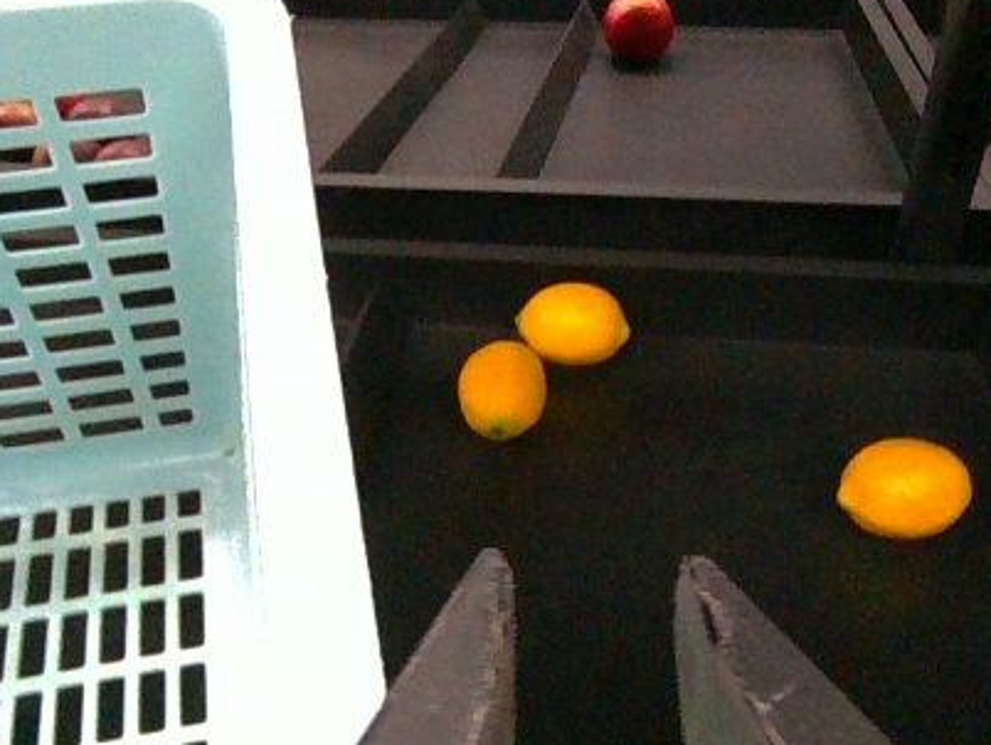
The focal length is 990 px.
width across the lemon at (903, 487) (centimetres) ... 8.8
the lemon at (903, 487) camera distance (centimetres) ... 64.9
